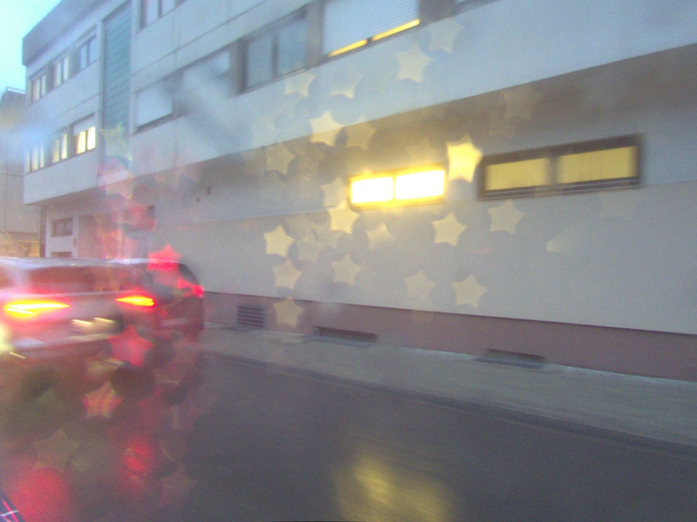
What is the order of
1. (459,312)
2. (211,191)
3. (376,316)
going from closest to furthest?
(459,312)
(376,316)
(211,191)

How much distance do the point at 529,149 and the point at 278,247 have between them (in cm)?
546

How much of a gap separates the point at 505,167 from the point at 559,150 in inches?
39.6

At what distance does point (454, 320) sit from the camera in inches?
290

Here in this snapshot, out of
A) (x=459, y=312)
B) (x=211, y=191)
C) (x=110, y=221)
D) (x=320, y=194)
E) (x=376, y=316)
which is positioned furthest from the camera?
(x=110, y=221)

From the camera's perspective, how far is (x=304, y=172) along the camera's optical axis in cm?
947

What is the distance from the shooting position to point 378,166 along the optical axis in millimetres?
8324

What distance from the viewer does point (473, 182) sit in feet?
23.8

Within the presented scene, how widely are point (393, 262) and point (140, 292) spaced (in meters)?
4.55

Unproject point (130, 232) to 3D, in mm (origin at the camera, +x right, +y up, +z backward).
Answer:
(-7389, 955, -14279)

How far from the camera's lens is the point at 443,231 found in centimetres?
751

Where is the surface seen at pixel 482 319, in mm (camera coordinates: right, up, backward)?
(2125, -898, -7094)

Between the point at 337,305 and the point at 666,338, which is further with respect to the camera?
the point at 337,305

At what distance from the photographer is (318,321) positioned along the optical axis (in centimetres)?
914

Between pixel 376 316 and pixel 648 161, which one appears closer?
pixel 648 161

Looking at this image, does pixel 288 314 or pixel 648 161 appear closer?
pixel 648 161

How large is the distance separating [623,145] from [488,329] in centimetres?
309

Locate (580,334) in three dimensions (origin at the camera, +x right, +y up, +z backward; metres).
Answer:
(3.21, -1.00, -6.28)

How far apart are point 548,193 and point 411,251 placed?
7.72 feet

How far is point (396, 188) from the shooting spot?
26.7 feet

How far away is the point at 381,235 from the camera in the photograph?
822 centimetres

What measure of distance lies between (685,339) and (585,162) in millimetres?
2542

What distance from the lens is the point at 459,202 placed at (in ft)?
24.1
